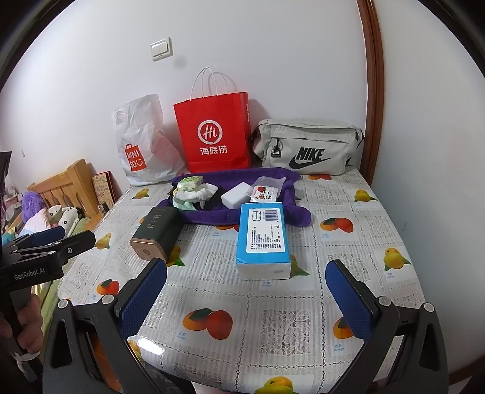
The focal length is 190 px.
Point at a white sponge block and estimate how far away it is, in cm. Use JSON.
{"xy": [233, 198], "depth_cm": 46.7}
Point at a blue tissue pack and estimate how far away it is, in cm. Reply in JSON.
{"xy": [261, 253], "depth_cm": 29.7}
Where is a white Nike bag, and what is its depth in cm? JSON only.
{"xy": [305, 147], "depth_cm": 55.0}
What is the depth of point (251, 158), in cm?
65.8
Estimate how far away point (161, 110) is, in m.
0.536
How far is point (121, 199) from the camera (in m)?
0.598
